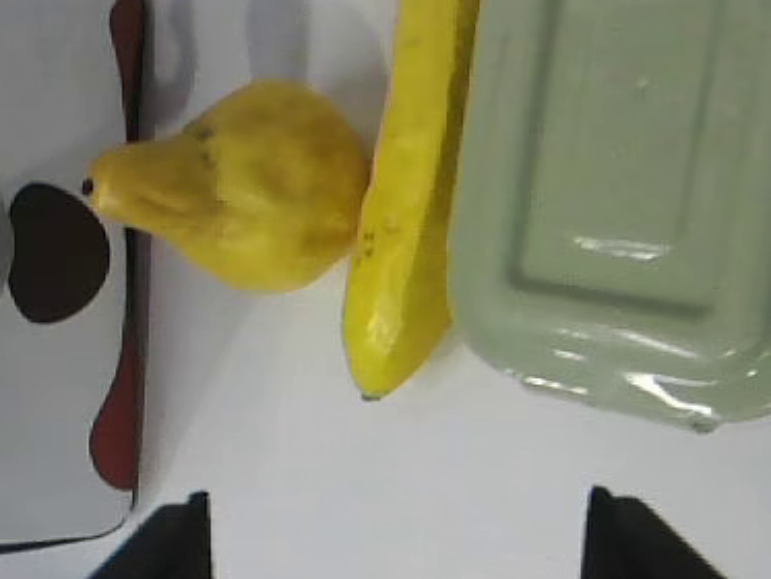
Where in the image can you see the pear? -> (242, 180)
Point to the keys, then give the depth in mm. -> I can't find the keys in this picture.
